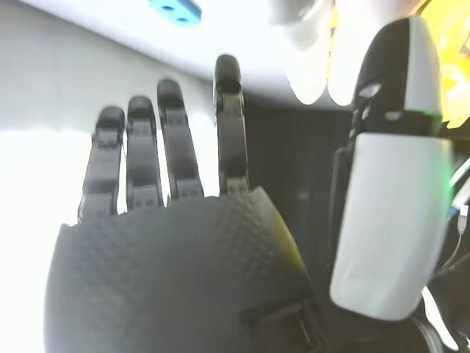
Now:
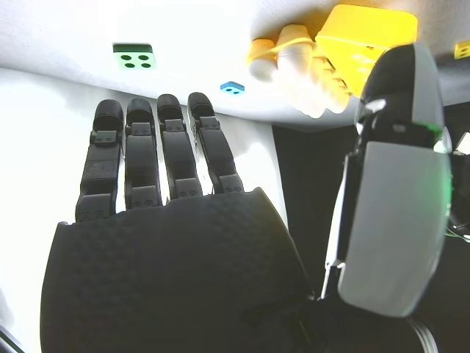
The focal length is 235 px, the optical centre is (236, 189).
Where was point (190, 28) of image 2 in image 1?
out of view
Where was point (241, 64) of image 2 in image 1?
out of view
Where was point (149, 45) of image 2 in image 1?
out of view
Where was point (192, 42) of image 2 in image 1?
out of view
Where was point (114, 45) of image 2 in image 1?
out of view
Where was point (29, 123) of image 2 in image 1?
out of view
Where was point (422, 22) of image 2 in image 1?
out of view
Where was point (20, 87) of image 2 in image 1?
out of view
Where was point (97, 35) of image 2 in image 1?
out of view
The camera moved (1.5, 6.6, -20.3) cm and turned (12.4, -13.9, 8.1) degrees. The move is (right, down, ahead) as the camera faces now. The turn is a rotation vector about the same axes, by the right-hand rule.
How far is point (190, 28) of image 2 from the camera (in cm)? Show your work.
Match in image 1: out of view, so can't triangulate
Depth: about 25.3 cm
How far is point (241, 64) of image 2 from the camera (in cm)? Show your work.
Match in image 1: out of view, so can't triangulate
Depth: about 34.4 cm
